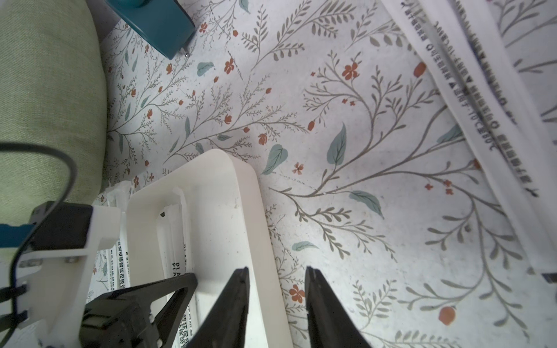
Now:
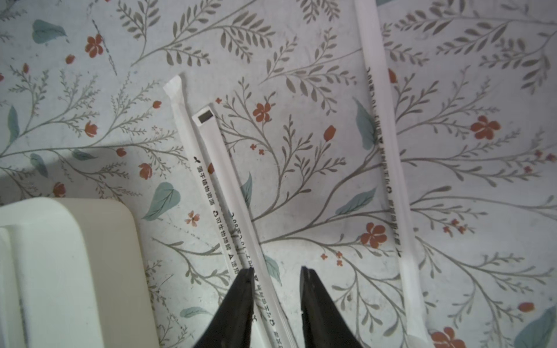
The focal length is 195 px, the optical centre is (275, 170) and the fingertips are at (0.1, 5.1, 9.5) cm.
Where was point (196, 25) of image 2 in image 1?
[293, 27]
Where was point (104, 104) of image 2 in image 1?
[235, 100]
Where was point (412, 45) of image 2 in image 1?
out of view
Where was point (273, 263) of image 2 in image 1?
[373, 198]
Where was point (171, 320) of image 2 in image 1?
[285, 253]
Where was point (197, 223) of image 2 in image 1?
[301, 172]
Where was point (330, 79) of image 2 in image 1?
[414, 23]
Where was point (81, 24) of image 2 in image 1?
[222, 56]
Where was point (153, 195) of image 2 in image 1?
[268, 155]
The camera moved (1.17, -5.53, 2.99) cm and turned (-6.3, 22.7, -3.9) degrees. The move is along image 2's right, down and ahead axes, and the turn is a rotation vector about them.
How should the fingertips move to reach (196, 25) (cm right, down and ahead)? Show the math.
Match in image 1: (293, 27)
Lens distortion: small, but non-square pixels can throw off triangulation
Depth ≈ 14.2 cm
Right of the camera ≈ -5.8 cm
Down from the camera ≈ -9.9 cm
From the fingertips = (right, down, depth) − fingertips = (-5.8, -9.9, 14.2) − (0.1, 5.1, 9.5) = (-5.9, -15.0, 4.7) cm
Would closing now pinch that exact spot? no
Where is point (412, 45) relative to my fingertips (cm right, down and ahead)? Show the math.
Match in image 1: out of view, so can't triangulate
Depth ≈ 12.4 cm
Right of the camera ≈ 8.8 cm
Down from the camera ≈ -7.5 cm
From the fingertips = (right, down, depth) − fingertips = (8.8, -7.5, 12.4) − (0.1, 5.1, 9.5) = (8.7, -12.6, 2.9) cm
Would closing now pinch that exact spot? no
